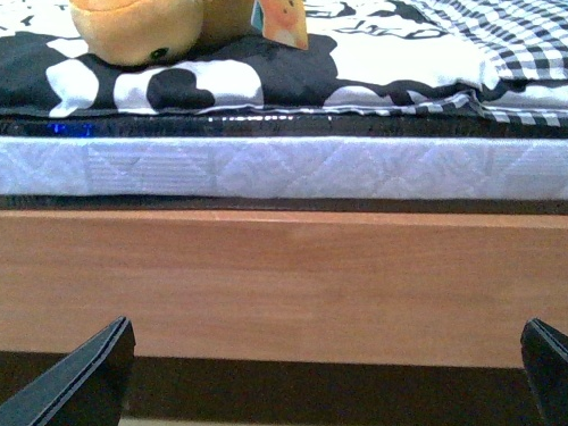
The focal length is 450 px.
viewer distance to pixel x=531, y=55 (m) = 0.38
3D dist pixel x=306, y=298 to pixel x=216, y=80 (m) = 0.20
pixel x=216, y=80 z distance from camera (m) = 0.36
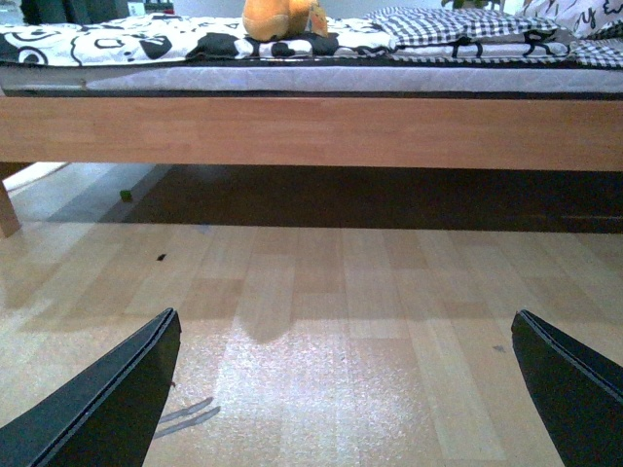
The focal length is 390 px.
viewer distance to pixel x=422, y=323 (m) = 0.86
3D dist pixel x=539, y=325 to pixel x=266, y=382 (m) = 0.70
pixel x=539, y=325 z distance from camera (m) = 0.09
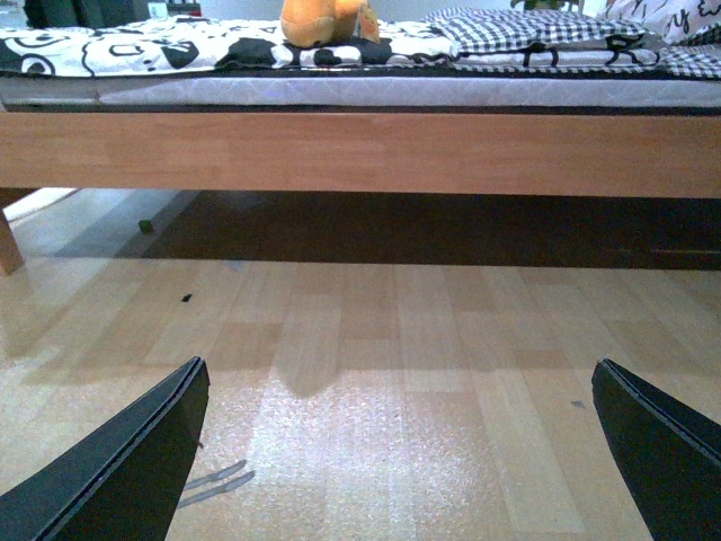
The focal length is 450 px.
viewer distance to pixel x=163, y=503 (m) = 0.08
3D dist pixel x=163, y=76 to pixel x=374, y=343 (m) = 0.71
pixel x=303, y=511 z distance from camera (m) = 0.63
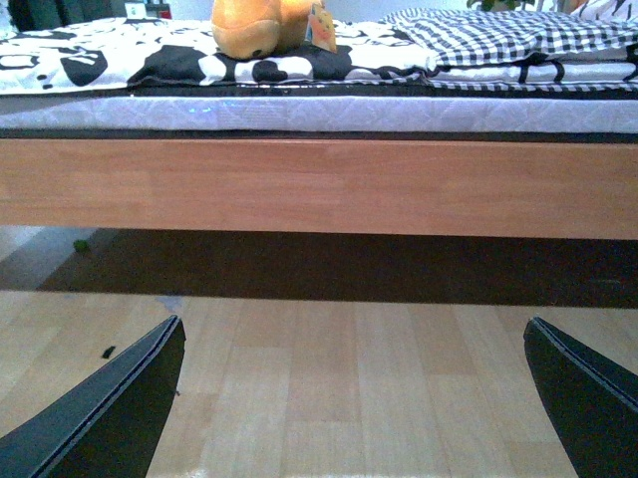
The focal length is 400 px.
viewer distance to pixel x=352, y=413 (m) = 0.70
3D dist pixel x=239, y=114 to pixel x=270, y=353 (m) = 0.48
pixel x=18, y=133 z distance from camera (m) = 0.68
